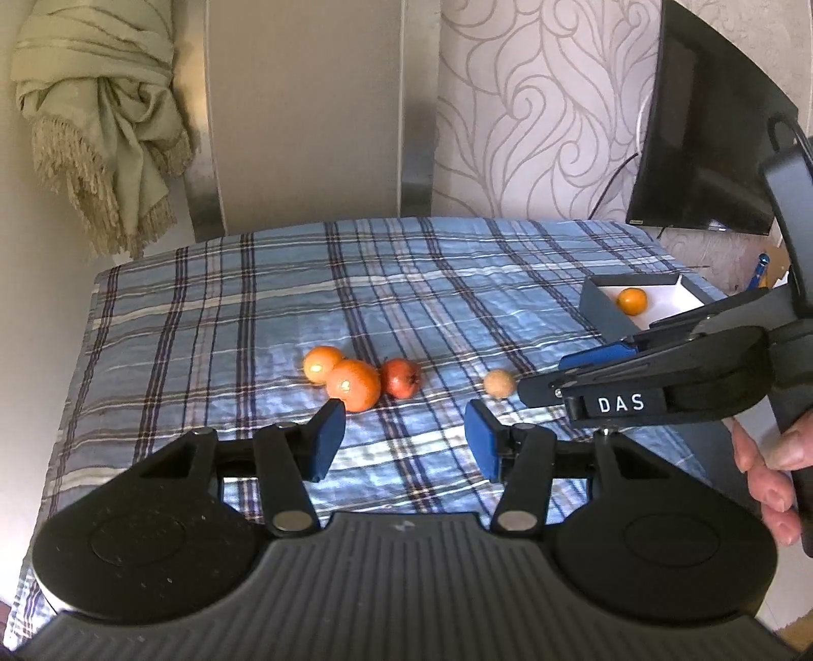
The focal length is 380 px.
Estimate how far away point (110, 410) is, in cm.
24.7
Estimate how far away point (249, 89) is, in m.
0.436
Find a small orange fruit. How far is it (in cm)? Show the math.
Position in the image: (354, 382)
Edge pixels: (333, 367), (376, 402)
Size in the image = √((376 - 333)² + (402 - 367)²) = 55 px
Physical size ≈ 3.9 cm
Distance from the camera = focal length × physical size / size in the image = 380 × 3.9 / 55 = 26.9 cm
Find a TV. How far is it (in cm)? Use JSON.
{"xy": [707, 143], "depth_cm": 62.5}
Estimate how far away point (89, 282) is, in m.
0.380
